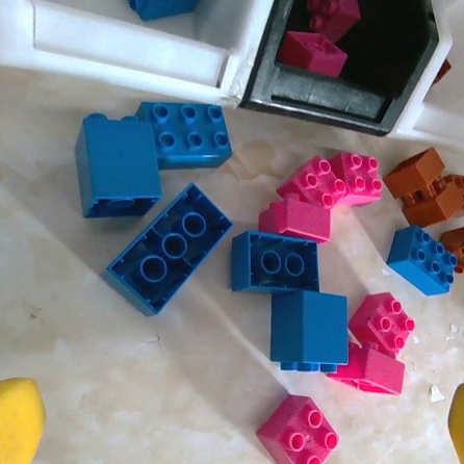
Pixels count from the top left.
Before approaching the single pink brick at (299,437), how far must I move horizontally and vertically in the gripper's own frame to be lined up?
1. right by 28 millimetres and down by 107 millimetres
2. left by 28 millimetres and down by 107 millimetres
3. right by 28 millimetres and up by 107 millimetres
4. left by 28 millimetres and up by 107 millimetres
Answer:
1. right by 28 millimetres and down by 107 millimetres
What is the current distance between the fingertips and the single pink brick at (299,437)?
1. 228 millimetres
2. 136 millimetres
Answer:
2. 136 millimetres
